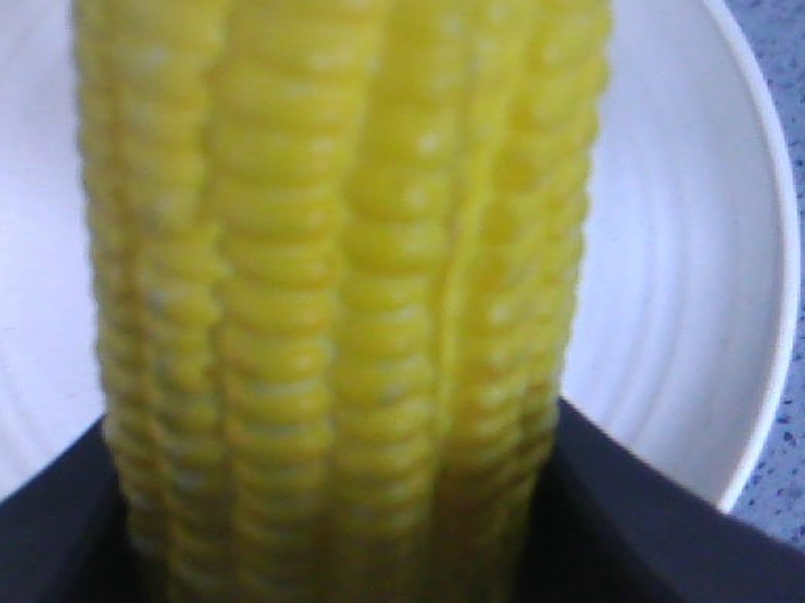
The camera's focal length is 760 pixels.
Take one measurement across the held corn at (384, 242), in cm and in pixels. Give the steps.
Physical size ≈ 4.8 cm
Endpoints: (92, 242), (583, 242)
Size in the image = 583 − 92 = 491 px
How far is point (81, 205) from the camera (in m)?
0.178
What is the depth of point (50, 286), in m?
0.177
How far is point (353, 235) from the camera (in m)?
0.065
